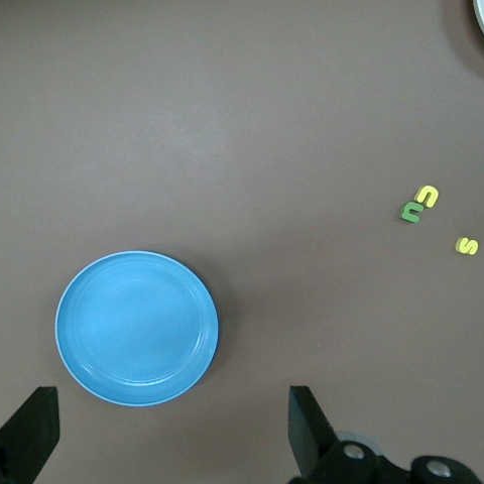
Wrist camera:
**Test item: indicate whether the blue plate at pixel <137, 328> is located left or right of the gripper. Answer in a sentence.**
I'm going with left.

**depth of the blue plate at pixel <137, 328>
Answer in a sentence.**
I'd say 49.2 centimeters.

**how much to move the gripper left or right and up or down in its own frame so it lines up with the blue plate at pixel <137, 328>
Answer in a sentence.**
It's 6.9 centimeters left and 6.9 centimeters down.

